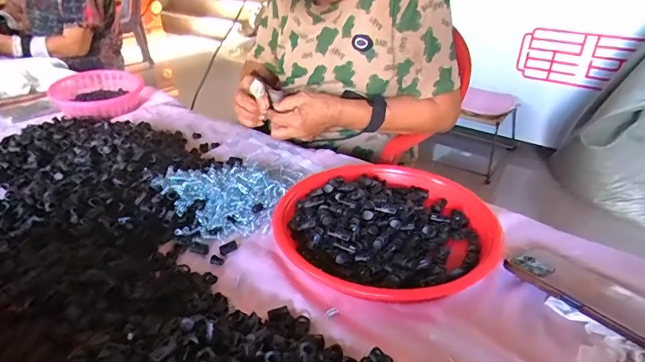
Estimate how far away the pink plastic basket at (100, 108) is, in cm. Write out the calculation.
Opposite edges: (47, 93), (141, 93)
Real span ≈ 19.6 cm
Span in the image = 141 - 47 = 94 px
Focal length ≈ 420 px
Distance from the camera = focal length · real span / span in the image = 420 · 19.6 / 94 = 87.6 cm
